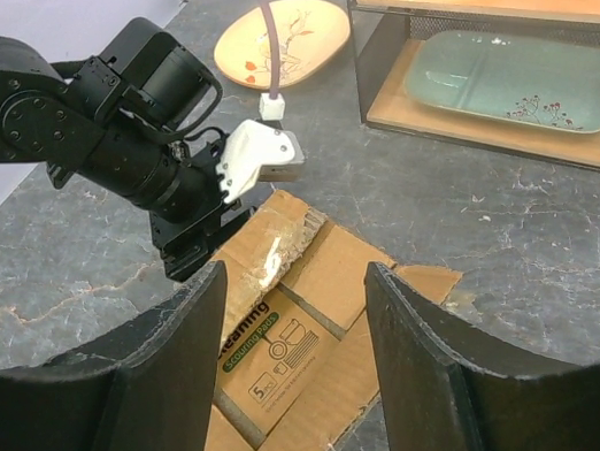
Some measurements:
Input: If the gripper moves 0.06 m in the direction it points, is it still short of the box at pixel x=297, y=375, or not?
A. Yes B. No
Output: B. No
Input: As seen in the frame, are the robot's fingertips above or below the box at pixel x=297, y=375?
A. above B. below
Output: A. above
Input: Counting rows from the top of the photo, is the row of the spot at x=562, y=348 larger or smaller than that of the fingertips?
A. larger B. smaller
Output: A. larger
